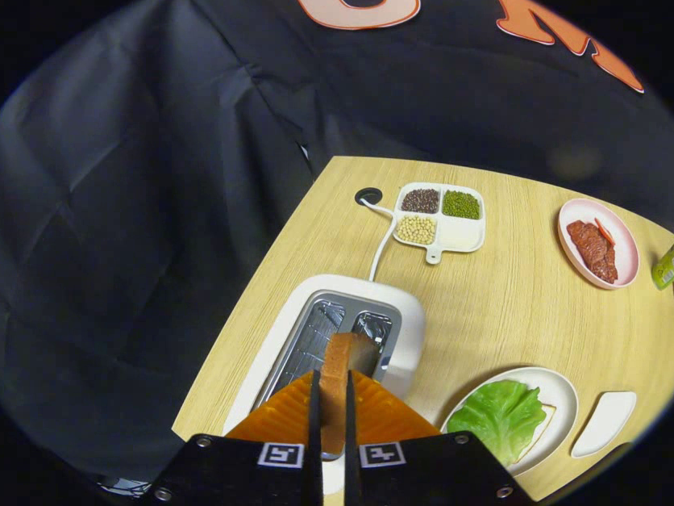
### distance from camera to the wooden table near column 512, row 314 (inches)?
Approximately 12.1 in.

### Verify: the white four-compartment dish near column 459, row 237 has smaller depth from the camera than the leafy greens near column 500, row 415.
No.

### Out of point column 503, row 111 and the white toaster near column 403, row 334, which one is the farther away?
Point column 503, row 111.

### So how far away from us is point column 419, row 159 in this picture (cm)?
Approximately 69.6 cm.

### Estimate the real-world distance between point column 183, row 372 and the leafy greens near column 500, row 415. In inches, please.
Approximately 33.7 in.

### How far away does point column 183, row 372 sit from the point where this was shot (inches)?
Approximately 26.1 in.

